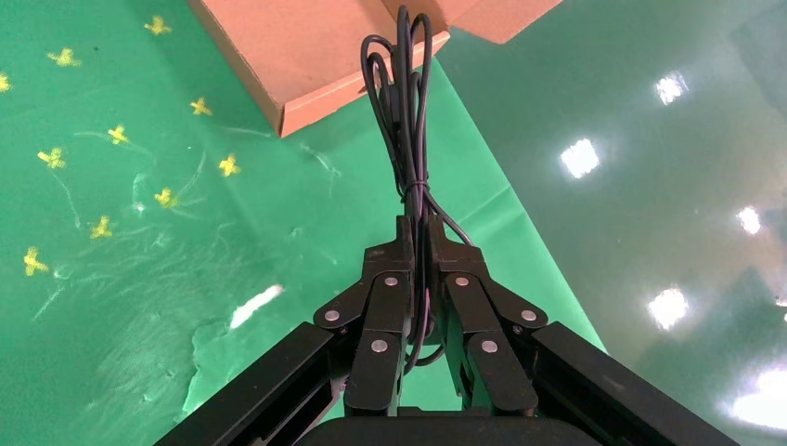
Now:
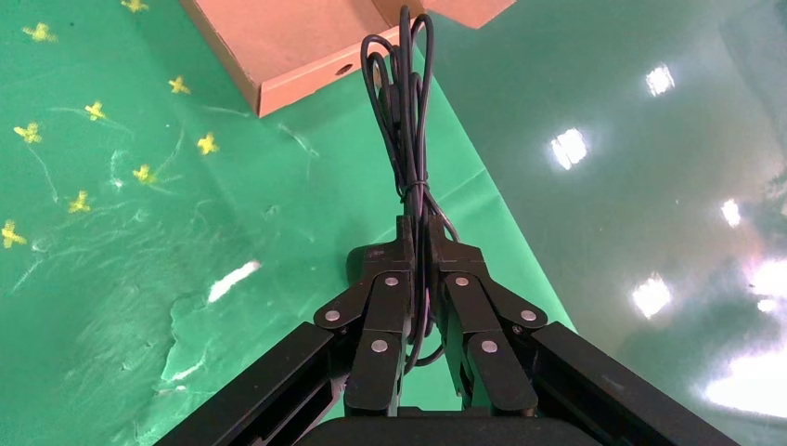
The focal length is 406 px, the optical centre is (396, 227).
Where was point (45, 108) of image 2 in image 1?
[69, 132]
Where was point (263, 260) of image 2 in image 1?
[286, 284]
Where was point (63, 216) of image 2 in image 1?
[85, 242]
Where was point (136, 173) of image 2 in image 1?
[158, 196]
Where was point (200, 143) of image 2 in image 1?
[222, 165]
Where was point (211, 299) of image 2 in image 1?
[233, 326]
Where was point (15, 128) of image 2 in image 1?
[39, 154]
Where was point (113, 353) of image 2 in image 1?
[134, 383]
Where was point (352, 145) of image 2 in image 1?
[374, 163]
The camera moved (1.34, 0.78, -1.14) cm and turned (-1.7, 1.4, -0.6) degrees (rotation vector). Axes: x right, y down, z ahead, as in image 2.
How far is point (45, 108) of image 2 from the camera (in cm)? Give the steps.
In image 1: (69, 132)
Lens distortion: small
With the camera's turn undone = (69, 132) rotated by (1.7, -1.4, 0.6) degrees = (51, 114)
Parallax in x = 51 - 45 = 6 px, too small to triangulate
Estimated depth ≈ 29.8 cm
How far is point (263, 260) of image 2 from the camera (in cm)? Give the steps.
In image 1: (286, 284)
Lens distortion: small
With the camera's turn undone = (286, 284) rotated by (1.7, -1.4, 0.6) degrees = (275, 271)
Parallax in x = 275 - 263 = 12 px
Pixels from centre = 275 - 396 = -121 px
Depth = (focal length × move right - pixels from centre × move ahead) / parallax = (406 × 1.34 - (-121) × (-1.14)) / 12 = (544.04 - 137.94) / 12 = 406.1 / 12 = 33.8 cm
